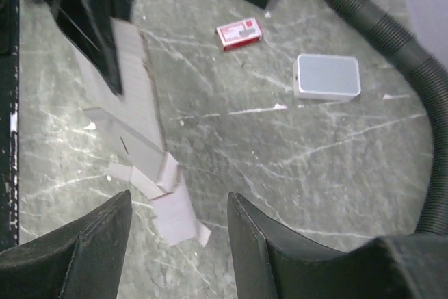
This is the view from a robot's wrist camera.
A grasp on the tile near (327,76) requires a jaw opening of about 10.7 centimeters.
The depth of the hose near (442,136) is 47.4 centimeters.
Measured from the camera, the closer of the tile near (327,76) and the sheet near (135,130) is the sheet.
